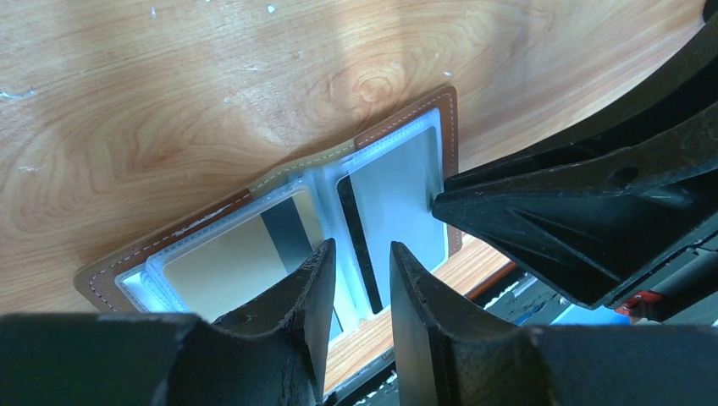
Relative to the camera, the point at (601, 216) sits at a depth of 0.134 m.
Relative to the camera, the point at (190, 195) sits at a depth of 0.121 m.
Relative to the camera, the point at (692, 283) sits at a depth of 0.127 m.
